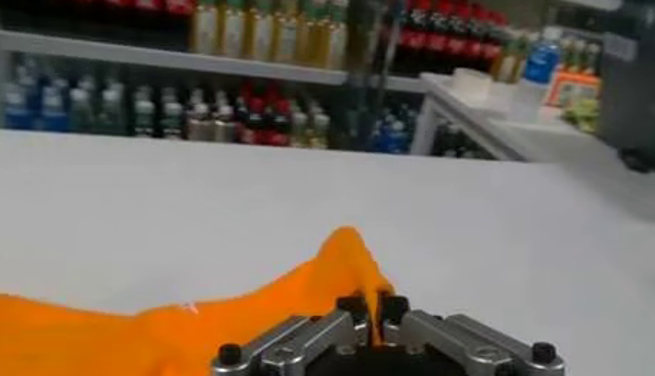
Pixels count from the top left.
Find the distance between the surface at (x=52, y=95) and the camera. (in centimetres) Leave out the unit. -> 121.2
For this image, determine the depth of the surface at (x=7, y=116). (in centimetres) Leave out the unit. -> 116.8
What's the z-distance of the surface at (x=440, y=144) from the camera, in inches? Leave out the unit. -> 64.6
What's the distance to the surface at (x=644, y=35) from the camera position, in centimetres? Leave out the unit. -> 152.4
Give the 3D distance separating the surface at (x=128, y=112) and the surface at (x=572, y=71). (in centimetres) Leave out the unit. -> 146.9
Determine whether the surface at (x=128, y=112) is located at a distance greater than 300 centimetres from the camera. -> No.
